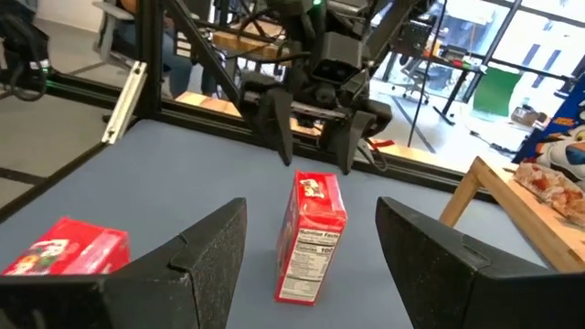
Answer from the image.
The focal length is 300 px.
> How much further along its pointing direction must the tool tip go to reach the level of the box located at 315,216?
12.2 centimetres
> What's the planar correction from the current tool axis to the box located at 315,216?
1.0 centimetres to the right, then 7.3 centimetres down
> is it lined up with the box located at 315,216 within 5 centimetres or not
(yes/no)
No
